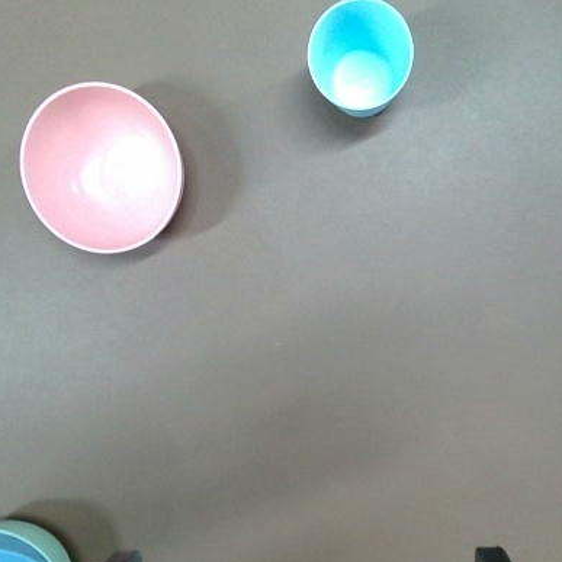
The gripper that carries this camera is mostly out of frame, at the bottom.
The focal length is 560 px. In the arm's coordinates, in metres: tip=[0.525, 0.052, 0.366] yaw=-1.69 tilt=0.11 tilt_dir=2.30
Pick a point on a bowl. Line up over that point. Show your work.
Bowl: at (102, 170)
Spot straight below the gripper: (362, 335)
Error right in the picture ≈ -0.230 m
Error up in the picture ≈ 0.151 m
Picture right, in the arm's axes = (cos(yaw), sin(yaw)) = (cos(-1.69), sin(-1.69)) = (-0.119, -0.993)
Picture up, in the arm's axes = (-sin(yaw), cos(yaw)) = (0.993, -0.119)
Move = error right · picture right + error up · picture up = -0.230 · (-0.119, -0.993) + 0.151 · (0.993, -0.119) = (0.177, 0.210) m
New position = tip + move = (0.525, 0.052) + (0.177, 0.210) = (0.702, 0.262) m
Length of the move = √(0.177² + 0.210²) = 0.275 m
Lined up to begin with (within 0.02 m)? 0.275 ≥ 0.02, so no
